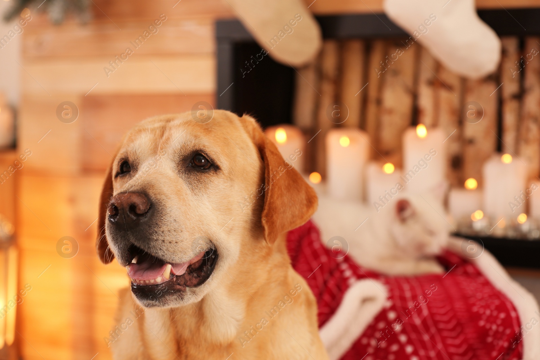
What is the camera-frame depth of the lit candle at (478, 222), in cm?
218.6
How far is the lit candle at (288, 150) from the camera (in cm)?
224.0
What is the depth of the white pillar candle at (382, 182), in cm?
223.6
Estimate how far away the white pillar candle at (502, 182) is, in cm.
217.4
